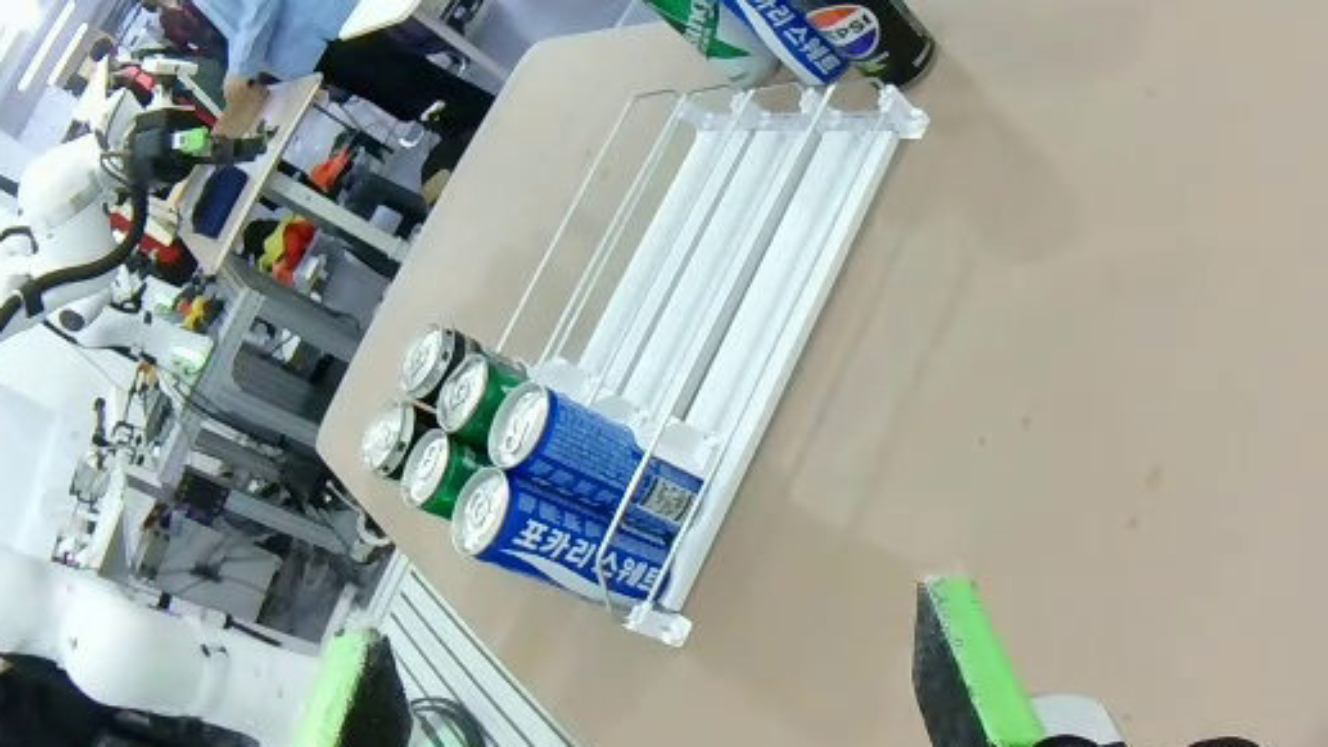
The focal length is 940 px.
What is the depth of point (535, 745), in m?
0.82
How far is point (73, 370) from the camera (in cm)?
290.1
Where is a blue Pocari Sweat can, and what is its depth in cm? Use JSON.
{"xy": [579, 453], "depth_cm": 50.9}
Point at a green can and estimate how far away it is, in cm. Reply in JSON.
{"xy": [443, 465], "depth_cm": 55.0}
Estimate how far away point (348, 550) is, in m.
2.68
